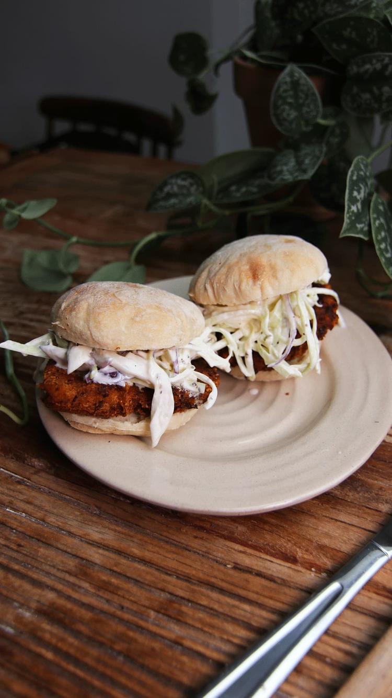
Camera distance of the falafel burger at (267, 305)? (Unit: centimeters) ~68.6 centimeters
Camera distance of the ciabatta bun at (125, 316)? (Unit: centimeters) ~60.5 centimeters
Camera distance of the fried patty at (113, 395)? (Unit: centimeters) ~60.8 centimeters
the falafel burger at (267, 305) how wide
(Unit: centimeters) ~11.0 centimeters
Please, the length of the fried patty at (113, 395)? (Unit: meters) ~0.115 meters
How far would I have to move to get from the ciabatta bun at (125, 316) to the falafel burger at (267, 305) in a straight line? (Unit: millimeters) ~129 millimeters
